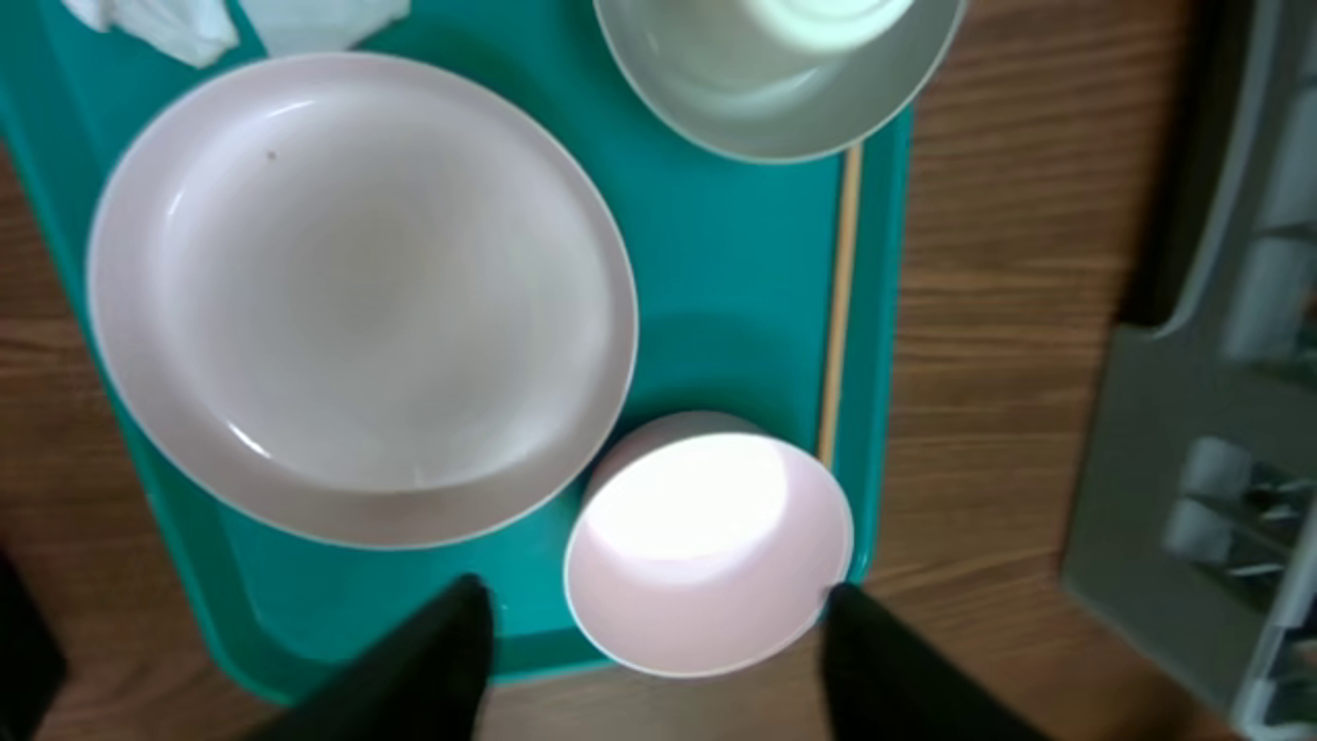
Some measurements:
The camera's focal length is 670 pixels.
(1) If the large white plate at (x=363, y=289) were pushed directly away from the centre of the photo, which way would it move in the image, left or right?
Solution: Left
(2) Imagine arms parked at each side of the frame. Which arm, left or right, would need to stretch more to reach the large white plate at (x=363, y=289)?
Solution: Right
(3) If the hand sits mid-frame, which side of it, left or right, has less room to spare because of the teal tray at (x=299, y=597)?
Solution: Left
(4) If you stood beside the camera facing the same way as the lens, which side is the teal tray at (x=299, y=597) on, right or left?
Solution: Left
